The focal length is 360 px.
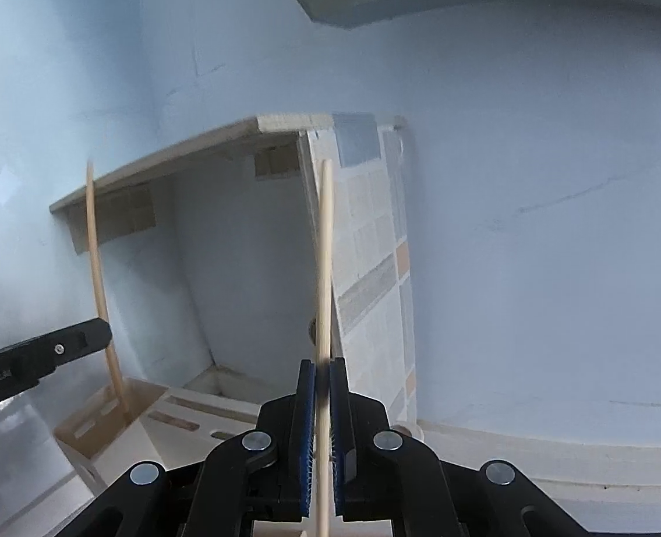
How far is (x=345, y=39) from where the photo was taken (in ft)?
0.72

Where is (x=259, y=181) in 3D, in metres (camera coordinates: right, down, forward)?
(-0.062, -0.077, 0.303)

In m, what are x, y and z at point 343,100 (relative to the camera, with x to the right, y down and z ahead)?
(0.009, -0.123, 0.240)

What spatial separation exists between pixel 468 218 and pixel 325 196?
14.4cm

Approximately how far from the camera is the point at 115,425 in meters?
0.18

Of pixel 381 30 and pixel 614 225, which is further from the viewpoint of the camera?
pixel 381 30

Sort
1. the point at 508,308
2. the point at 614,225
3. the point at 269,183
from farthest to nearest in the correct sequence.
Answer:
1. the point at 269,183
2. the point at 508,308
3. the point at 614,225

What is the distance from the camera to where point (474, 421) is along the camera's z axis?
283 millimetres

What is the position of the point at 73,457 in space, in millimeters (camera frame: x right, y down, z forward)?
(-153, 109, 148)

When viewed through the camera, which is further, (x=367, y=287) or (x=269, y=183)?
(x=269, y=183)

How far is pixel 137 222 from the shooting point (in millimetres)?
350

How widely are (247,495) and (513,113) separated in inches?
9.11

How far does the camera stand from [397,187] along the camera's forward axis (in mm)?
223

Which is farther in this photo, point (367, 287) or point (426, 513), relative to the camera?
point (367, 287)

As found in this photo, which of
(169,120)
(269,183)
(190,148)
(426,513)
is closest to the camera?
(426,513)

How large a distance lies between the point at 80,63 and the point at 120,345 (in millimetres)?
316

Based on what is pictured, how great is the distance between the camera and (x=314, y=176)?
5.55 inches

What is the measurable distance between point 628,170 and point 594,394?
17.4 cm

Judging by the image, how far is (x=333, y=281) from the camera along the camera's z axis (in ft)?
0.51

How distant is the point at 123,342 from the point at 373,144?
33.6 centimetres

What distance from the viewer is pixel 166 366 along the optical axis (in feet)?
1.30

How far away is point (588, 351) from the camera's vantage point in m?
0.21

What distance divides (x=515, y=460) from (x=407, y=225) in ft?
0.78
